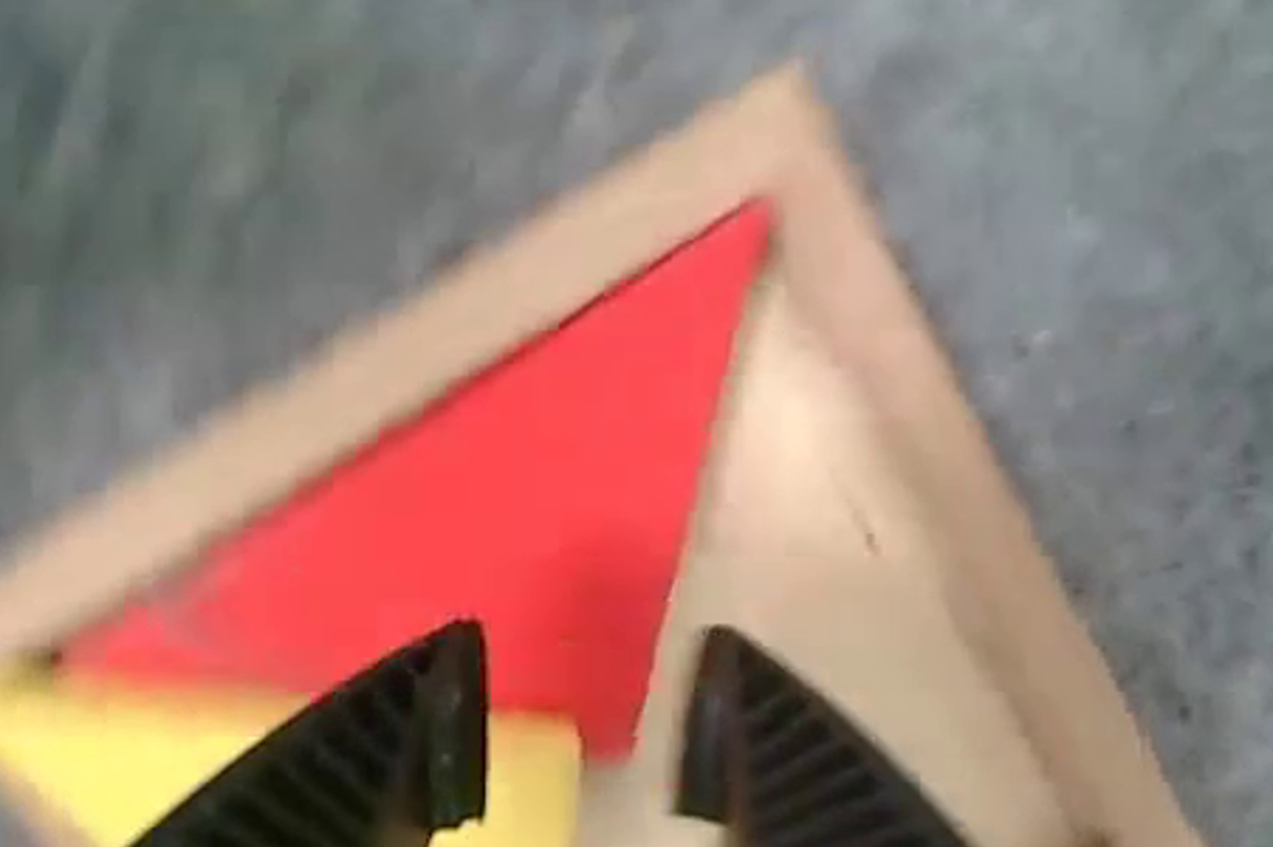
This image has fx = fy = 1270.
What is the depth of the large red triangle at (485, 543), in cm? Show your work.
Actual span: about 4.9 cm
Edges: (410, 425), (620, 753)
Apparent span = sqrt((620 - 410)^2 + (753 - 425)^2) = 389 px
Distance from the camera = focal length * actual span / apparent span = 1270 * 4.9 / 389 = 16.0 cm
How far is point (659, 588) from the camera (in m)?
0.155
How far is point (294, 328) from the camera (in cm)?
15.0
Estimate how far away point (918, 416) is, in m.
0.156
